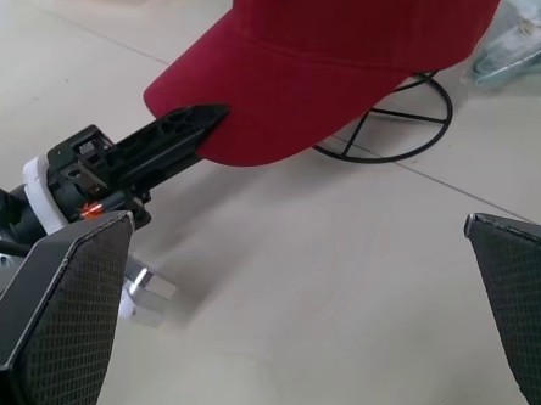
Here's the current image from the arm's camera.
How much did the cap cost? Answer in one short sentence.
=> I can't tell the cap's price from the photo.
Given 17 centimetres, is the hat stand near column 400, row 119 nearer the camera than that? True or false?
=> false
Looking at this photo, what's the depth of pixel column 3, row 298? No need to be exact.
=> 6 centimetres
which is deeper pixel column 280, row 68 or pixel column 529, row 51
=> pixel column 529, row 51
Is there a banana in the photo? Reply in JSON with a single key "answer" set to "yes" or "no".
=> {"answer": "no"}
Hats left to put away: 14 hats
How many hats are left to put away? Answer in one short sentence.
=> There are 14 hats left to put away.
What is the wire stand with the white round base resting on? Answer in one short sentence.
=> The wire stand's round base is black, not white, and it rests on the pale floor.
